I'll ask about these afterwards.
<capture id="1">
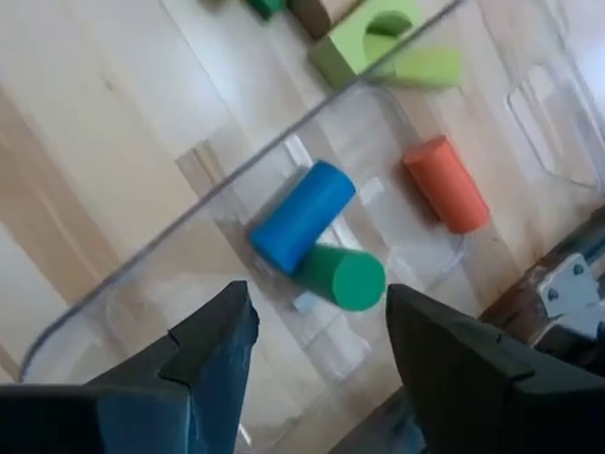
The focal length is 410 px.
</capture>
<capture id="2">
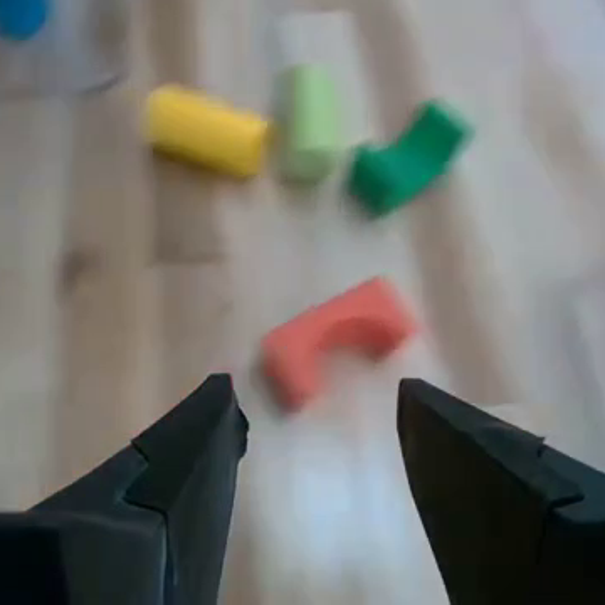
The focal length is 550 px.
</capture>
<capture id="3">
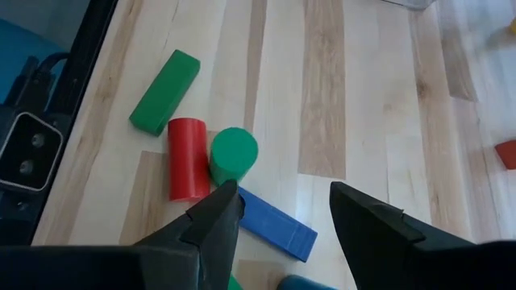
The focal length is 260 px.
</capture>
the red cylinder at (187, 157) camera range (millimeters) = 188
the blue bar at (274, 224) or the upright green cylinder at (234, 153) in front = upright green cylinder
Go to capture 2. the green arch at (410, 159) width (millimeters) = 33
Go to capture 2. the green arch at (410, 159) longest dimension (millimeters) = 69
